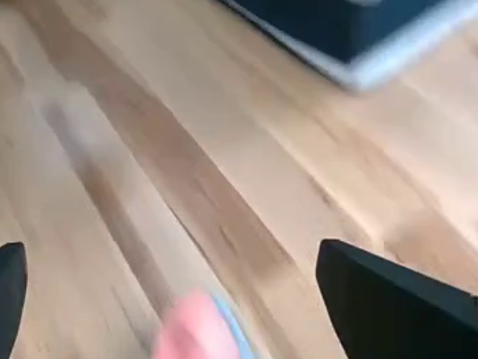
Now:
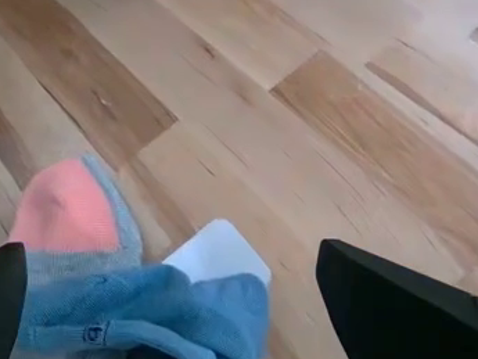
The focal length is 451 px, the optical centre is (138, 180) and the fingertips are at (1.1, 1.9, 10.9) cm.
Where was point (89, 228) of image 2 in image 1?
out of view
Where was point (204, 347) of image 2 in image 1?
out of view
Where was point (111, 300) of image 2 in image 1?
out of view
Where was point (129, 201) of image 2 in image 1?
[249, 336]
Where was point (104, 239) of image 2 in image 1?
out of view
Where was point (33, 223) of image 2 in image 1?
[173, 356]
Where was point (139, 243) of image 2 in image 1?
out of view
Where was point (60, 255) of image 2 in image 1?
out of view
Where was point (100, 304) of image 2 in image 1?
out of view
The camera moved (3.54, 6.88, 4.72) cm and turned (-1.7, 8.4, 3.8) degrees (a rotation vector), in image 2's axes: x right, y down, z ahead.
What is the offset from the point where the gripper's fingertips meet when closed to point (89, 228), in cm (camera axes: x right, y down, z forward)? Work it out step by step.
Match in image 1: out of view, so can't triangulate
Depth by eye ≈ 19.8 cm
Right of the camera = (x - centre x) × depth / focal length = (89 - 138) × 19.8 / 451 = -2.2 cm
Down from the camera = (y - centre y) × depth / focal length = (228 - 180) × 19.8 / 451 = 2.1 cm
Offset = (right, down, depth) - fingertips = (-2.2, 2.1, 19.8) - (1.1, 1.9, 10.9) = (-3.3, 0.2, 8.9) cm
Is that point where the fingertips would close? no
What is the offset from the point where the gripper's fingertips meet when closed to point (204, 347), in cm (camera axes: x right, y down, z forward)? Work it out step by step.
Match in image 1: out of view, so can't triangulate
Depth by eye ≈ 15.3 cm
Right of the camera = (x - centre x) × depth / focal length = (204 - 138) × 15.3 / 451 = 2.2 cm
Down from the camera = (y - centre y) × depth / focal length = (347 - 180) × 15.3 / 451 = 5.7 cm
Offset = (right, down, depth) - fingertips = (2.2, 5.7, 15.3) - (1.1, 1.9, 10.9) = (1.1, 3.8, 4.4) cm
Is that point where the fingertips would close? no
